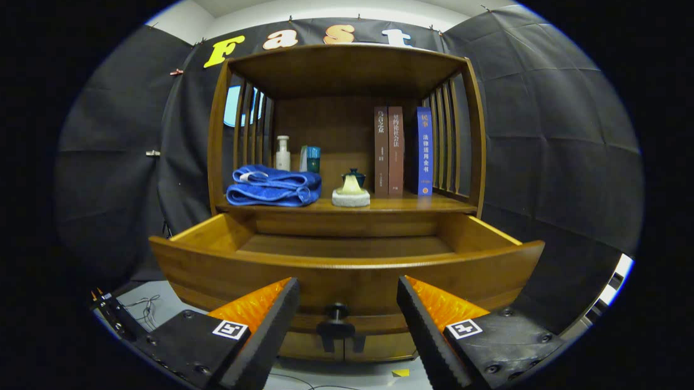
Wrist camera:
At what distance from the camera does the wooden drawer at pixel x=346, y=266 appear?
Somewhere near 157 mm.
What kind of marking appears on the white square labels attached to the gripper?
Black-and-white fiducial marker patterns
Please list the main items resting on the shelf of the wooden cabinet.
Folded blue cloth, white bottle, books, and small containers
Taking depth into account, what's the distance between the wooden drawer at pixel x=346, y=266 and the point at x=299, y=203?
230 mm
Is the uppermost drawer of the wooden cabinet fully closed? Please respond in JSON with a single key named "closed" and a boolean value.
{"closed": false}
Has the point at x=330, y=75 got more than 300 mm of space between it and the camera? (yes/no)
yes
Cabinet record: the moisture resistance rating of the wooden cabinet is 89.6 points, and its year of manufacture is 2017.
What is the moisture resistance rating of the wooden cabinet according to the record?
The moisture resistance rating of the wooden cabinet is 89.6 points.
